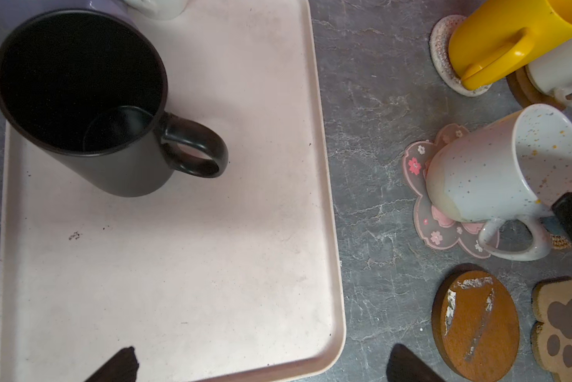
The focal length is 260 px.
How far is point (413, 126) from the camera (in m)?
0.313
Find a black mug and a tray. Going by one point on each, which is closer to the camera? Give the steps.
Black mug: at (79, 70), depth ≈ 17.6 cm
Tray: at (194, 272), depth ≈ 22.8 cm
Compare the depths: 17.6 < 22.8
Closer: black mug
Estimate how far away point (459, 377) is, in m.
0.279
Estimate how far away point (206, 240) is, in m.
0.235
